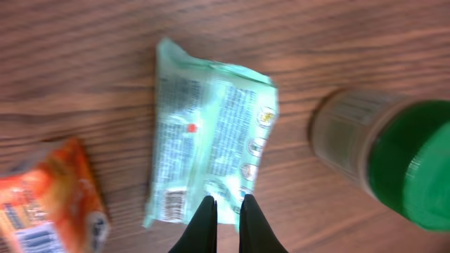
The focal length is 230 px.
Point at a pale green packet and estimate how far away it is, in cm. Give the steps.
Position in the image: (218, 107)
Endpoints: (156, 132), (265, 141)
Span in pixels = sqrt((265 - 156)**2 + (141 - 132)**2) = 109 px
Physical span ~ 6.8 cm
Depth = focal length * physical span / span in pixels = 230 * 6.8 / 109 = 14.3 cm
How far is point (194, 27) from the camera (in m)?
0.145
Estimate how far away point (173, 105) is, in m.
0.131
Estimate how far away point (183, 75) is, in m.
0.126
